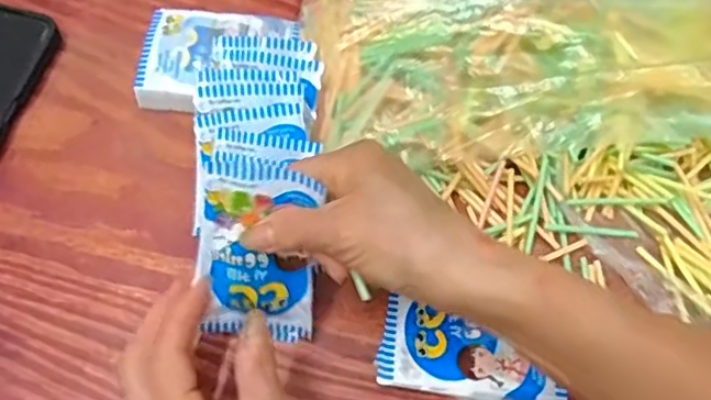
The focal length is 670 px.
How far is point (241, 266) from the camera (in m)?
0.359
